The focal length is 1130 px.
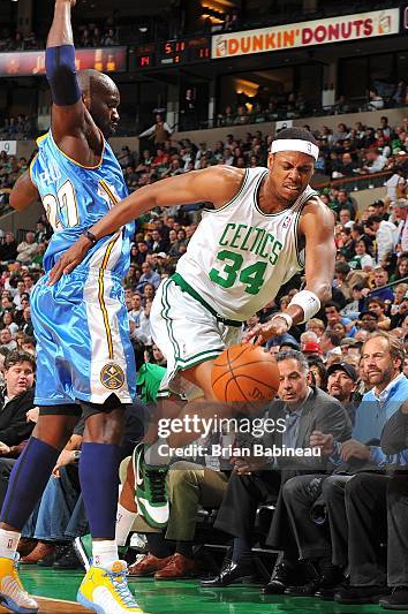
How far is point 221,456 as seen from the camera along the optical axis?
6688mm

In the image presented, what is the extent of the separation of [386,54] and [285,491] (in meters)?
25.3

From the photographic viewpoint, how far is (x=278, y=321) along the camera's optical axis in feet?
14.0

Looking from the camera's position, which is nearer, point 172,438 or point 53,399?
point 53,399

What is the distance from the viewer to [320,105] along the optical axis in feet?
98.9

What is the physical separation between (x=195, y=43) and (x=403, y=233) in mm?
17545

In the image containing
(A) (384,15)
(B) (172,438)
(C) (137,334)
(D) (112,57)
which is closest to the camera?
(B) (172,438)

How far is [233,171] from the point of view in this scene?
16.6ft

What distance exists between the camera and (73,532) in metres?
7.38

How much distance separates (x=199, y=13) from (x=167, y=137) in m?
4.41

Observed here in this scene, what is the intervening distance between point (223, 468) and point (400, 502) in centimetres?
171

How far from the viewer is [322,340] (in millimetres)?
10479

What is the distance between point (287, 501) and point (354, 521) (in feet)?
1.75

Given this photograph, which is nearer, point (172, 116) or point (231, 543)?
point (231, 543)

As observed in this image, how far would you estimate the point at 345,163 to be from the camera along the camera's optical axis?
73.5 feet

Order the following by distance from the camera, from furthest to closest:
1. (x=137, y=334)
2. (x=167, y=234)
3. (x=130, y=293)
(x=167, y=234)
(x=130, y=293)
(x=137, y=334)

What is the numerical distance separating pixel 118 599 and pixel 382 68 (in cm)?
2716

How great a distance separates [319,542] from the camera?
5.94 meters

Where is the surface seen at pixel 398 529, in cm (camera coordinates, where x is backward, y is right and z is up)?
(-535, 92, -105)

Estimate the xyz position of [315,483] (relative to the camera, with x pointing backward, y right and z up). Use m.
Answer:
(-6.06, 0.59, -0.94)

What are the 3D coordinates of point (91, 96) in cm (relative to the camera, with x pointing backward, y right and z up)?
(-506, -50, 94)

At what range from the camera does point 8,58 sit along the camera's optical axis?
33.4 metres

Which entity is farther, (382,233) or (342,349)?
(382,233)
